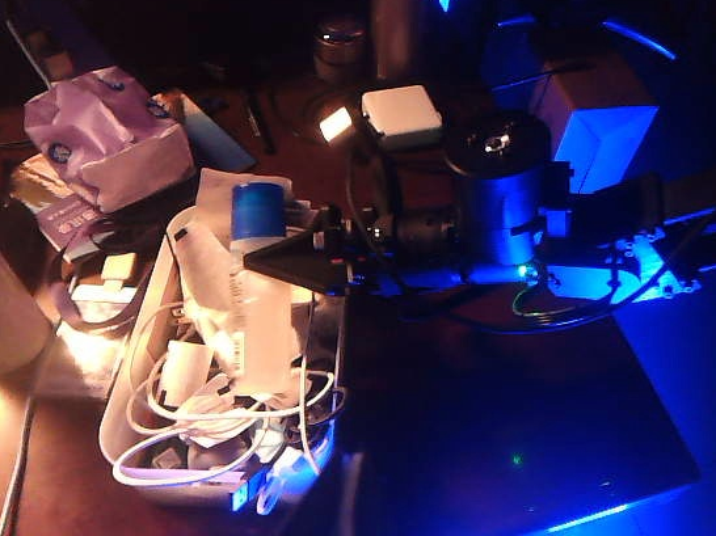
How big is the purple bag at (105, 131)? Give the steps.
Actual span ≈ 13.8 cm
Edges: (64, 80), (153, 192)
Span in the image = √((153 − 64)² + (192 − 80)²) = 143 px
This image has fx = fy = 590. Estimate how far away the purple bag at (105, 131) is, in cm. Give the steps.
Depth = focal length × actual span / span in the image = 590 × 13.8 / 143 = 56.9 cm
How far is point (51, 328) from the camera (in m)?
0.514
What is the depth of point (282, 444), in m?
0.399
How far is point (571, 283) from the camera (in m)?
0.364
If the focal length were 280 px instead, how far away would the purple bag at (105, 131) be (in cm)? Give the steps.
Depth = focal length × actual span / span in the image = 280 × 13.8 / 143 = 27.0 cm
